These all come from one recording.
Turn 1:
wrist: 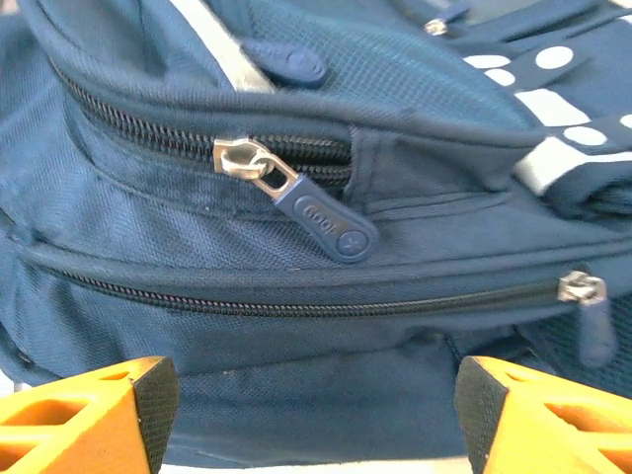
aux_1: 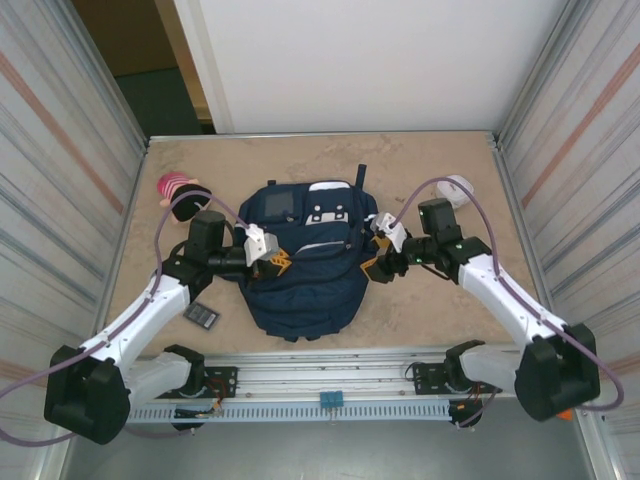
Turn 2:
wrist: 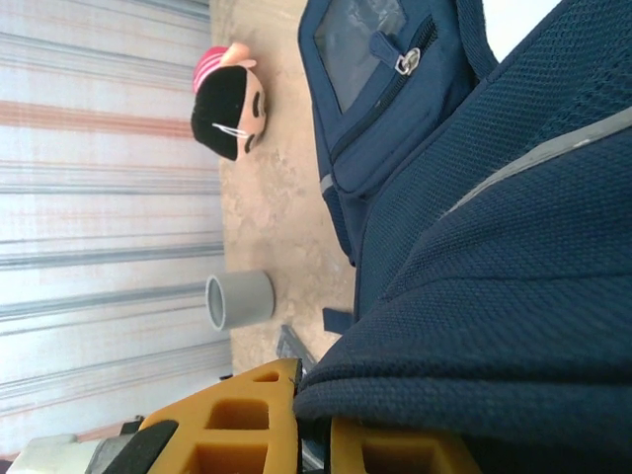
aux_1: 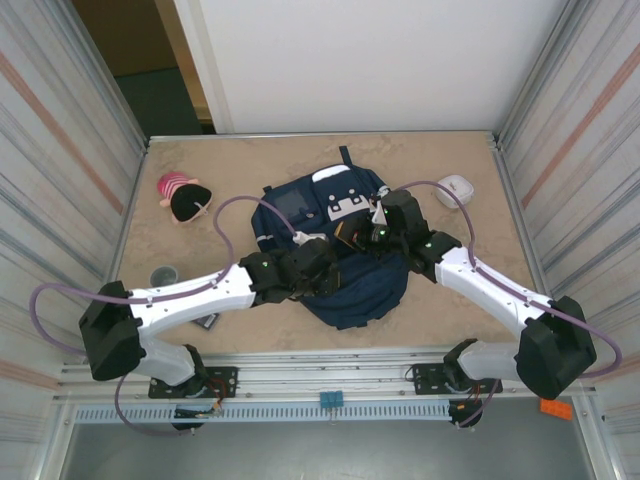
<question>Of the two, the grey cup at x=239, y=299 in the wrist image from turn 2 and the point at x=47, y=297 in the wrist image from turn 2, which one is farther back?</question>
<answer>The point at x=47, y=297 in the wrist image from turn 2</answer>
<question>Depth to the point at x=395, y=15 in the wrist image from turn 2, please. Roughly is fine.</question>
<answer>About 21 cm</answer>
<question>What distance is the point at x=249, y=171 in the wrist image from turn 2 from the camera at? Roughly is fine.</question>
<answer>About 58 cm</answer>
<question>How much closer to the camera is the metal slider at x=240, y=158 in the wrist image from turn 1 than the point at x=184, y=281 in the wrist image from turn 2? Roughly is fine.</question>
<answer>62 cm</answer>
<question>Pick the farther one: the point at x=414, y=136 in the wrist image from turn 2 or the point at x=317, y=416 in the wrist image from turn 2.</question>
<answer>The point at x=414, y=136 in the wrist image from turn 2</answer>
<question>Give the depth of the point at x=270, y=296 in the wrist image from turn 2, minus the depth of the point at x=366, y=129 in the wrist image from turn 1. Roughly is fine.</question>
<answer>43 cm</answer>
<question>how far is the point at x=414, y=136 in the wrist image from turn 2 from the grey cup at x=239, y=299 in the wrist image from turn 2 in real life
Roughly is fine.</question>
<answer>About 36 cm</answer>
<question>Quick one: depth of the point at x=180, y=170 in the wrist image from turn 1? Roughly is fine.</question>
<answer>About 9 cm</answer>
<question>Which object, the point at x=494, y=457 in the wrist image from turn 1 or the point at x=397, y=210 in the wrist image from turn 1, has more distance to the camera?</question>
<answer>The point at x=397, y=210 in the wrist image from turn 1</answer>
